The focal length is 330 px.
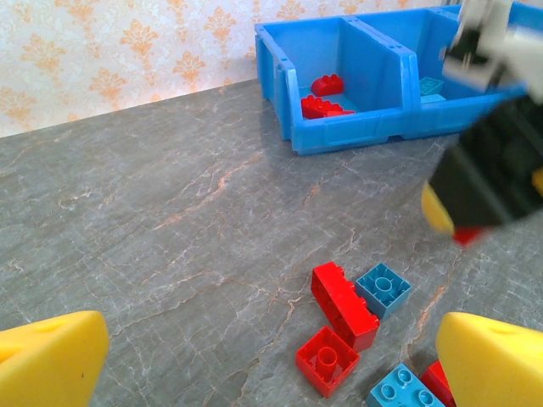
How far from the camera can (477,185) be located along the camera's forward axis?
19.5cm

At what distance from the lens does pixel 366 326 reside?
23.3 cm

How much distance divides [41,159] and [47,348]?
0.486 metres

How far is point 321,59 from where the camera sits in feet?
1.876

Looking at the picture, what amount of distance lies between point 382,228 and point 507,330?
0.271 metres

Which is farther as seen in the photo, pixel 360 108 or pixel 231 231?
pixel 360 108

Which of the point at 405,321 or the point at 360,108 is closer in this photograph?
the point at 405,321

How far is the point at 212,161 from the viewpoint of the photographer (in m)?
0.444

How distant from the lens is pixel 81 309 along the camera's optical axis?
0.940 ft

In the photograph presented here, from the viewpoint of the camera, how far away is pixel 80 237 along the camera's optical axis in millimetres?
349

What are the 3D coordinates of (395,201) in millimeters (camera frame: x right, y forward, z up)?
(144, 373, 3)

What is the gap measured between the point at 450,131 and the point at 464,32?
0.273 meters

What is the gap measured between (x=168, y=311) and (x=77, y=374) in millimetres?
210

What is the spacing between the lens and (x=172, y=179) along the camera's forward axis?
418 mm

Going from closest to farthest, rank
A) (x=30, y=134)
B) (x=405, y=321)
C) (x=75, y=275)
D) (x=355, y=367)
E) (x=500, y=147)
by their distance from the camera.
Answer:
(x=500, y=147) → (x=355, y=367) → (x=405, y=321) → (x=75, y=275) → (x=30, y=134)

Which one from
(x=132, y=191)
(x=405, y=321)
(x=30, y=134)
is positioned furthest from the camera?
(x=30, y=134)

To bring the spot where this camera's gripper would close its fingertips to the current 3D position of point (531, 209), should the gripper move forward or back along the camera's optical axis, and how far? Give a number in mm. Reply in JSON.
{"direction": "forward", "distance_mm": 86}

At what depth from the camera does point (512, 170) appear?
18.0 cm

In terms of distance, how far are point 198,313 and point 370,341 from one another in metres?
0.139

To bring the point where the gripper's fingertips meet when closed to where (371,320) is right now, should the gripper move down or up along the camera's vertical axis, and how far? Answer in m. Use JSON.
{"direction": "down", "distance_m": 0.048}

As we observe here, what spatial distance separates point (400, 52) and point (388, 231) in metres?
0.226

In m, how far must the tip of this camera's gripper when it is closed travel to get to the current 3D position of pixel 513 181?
0.168

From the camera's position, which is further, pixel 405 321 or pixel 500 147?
pixel 405 321

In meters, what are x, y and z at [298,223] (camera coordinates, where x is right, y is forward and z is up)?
(0.033, 0.352, -0.020)

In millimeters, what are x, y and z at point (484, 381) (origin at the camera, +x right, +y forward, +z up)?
(50, 75, -40)

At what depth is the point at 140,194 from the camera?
1.304 feet

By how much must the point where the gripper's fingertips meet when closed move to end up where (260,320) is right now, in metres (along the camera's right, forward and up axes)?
(-0.007, 0.179, -0.061)
